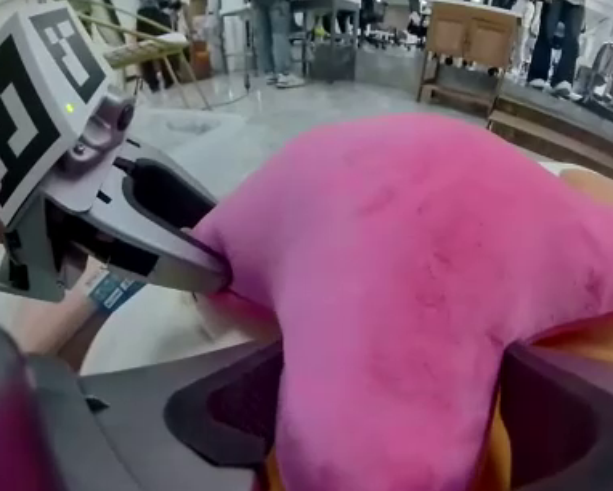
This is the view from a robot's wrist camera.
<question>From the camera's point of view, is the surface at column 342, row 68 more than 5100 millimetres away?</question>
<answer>no</answer>
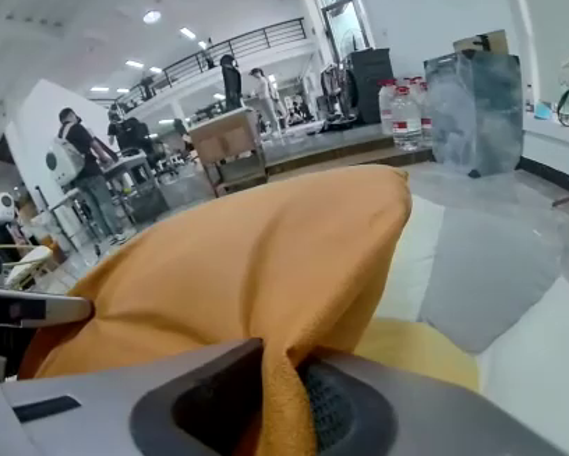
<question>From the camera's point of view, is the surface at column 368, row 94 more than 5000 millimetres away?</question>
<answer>no</answer>
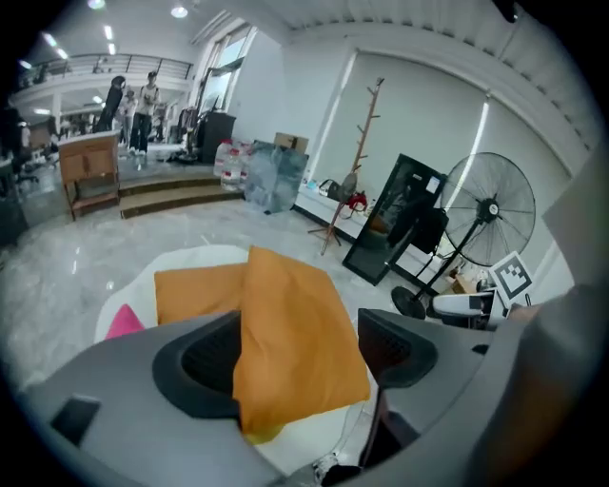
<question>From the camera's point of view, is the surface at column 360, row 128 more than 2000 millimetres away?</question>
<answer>no</answer>
